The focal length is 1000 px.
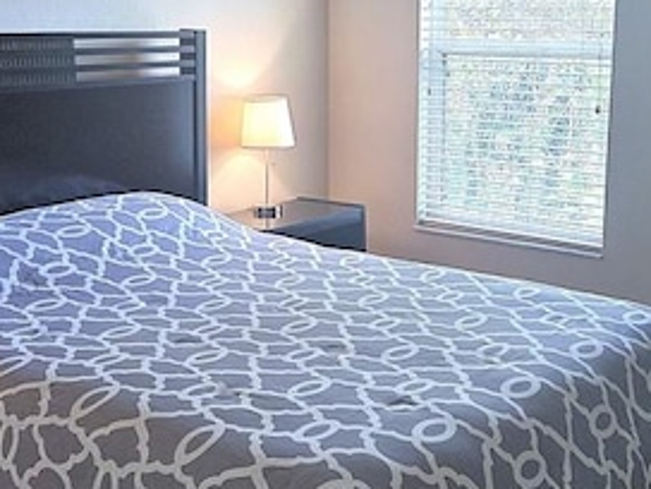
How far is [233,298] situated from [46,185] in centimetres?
99

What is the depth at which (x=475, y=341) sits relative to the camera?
2.48m

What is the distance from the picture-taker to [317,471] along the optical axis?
5.86 feet

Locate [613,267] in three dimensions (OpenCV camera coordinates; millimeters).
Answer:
(1184, 92, 4109)

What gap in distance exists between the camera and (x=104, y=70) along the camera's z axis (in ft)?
12.3

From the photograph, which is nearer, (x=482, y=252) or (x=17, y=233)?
(x=17, y=233)

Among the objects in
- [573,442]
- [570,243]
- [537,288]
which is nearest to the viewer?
[573,442]

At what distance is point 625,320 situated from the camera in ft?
8.59

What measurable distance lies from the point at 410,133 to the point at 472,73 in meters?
0.42

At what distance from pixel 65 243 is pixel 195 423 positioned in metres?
1.31

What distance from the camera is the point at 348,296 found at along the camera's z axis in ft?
9.59

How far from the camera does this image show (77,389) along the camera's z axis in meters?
2.18

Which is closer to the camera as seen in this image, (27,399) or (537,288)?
(27,399)

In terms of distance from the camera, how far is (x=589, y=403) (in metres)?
2.22

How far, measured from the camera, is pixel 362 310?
2780 millimetres

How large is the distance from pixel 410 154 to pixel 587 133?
2.89ft

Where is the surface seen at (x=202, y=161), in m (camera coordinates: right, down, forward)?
(-0.50, -0.34, 4.06)

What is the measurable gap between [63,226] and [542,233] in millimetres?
2094

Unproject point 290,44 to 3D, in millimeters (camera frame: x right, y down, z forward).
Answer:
(-159, -926, 4604)

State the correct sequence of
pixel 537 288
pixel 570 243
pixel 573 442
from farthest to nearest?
1. pixel 570 243
2. pixel 537 288
3. pixel 573 442

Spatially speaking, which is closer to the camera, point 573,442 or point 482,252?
point 573,442

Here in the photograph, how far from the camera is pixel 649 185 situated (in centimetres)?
395

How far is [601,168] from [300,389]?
2333 mm
